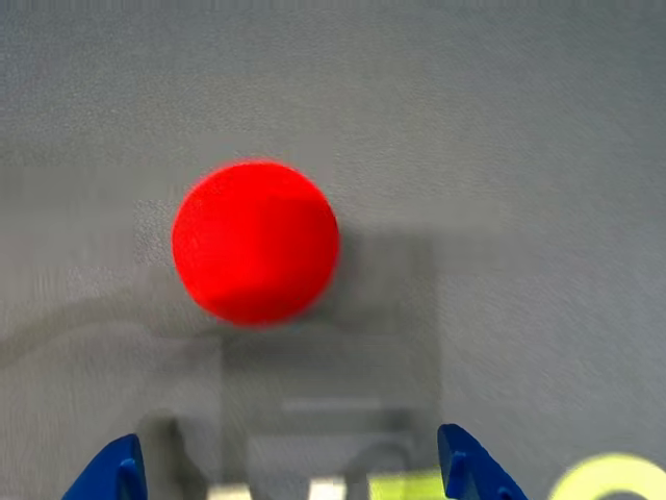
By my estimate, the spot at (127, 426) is 147 mm from the camera.
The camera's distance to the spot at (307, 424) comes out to 157 mm.
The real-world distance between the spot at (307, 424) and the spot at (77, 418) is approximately 93 mm.
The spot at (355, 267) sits 168 mm from the camera.
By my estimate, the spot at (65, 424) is 144 mm from the camera.
